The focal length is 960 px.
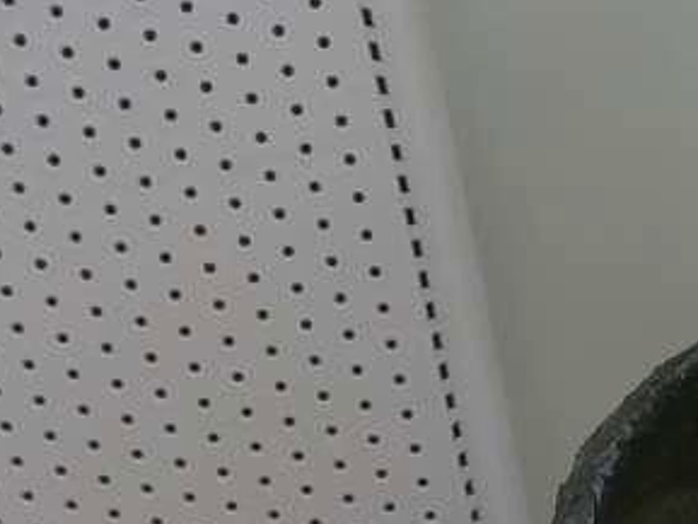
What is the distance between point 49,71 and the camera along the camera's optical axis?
0.414m

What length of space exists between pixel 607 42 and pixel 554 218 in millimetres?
168

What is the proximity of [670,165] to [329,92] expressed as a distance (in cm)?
57.5

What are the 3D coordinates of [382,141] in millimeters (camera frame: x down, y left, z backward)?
(-49, -15, -406)

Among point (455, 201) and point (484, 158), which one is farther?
point (484, 158)

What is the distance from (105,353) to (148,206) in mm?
65

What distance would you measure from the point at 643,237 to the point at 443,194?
0.533 m

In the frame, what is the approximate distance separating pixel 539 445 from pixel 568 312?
0.136 meters

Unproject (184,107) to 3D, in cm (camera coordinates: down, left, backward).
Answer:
(-6.1, 6.5, -41.0)

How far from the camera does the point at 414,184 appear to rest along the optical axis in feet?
1.364

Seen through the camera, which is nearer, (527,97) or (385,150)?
(385,150)

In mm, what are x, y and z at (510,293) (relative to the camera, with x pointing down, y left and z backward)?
(30, -156, -913)

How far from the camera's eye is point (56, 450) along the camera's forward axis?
422mm

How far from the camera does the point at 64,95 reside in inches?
16.29

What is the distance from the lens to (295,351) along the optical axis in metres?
0.412

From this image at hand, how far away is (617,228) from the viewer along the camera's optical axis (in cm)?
89.8

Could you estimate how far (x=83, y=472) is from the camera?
0.422 m

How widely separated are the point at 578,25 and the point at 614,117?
89 millimetres

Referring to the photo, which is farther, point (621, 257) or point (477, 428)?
point (621, 257)

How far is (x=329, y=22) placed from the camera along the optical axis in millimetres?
404

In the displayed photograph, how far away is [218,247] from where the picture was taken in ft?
1.353
